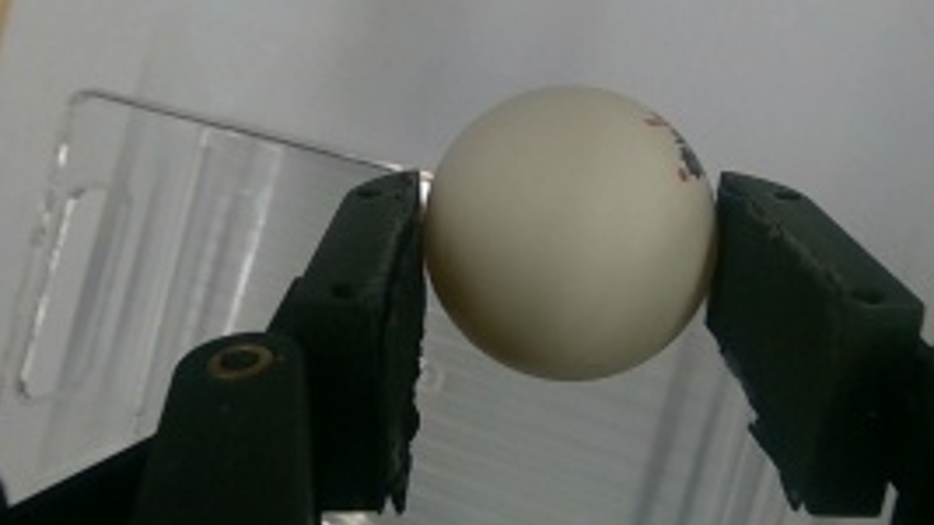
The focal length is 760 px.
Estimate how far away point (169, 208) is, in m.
0.348
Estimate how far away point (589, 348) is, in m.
0.084
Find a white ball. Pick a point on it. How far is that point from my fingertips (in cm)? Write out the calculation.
Where the fingertips would meet: pixel (568, 236), depth ≈ 11.4 cm
White ball: pixel (571, 229), depth ≈ 8.0 cm
Ahead = object depth − fingertip depth = 8.0 − 11.4 = -3.4 cm
Right of the fingertips ≈ -0.2 cm
Down from the fingertips ≈ -0.3 cm
Straight-line distance = √(ahead² + right² + down²) = √((-3.4)² + (-0.2)² + (-0.3)²) = 3.4 cm
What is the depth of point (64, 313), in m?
0.362
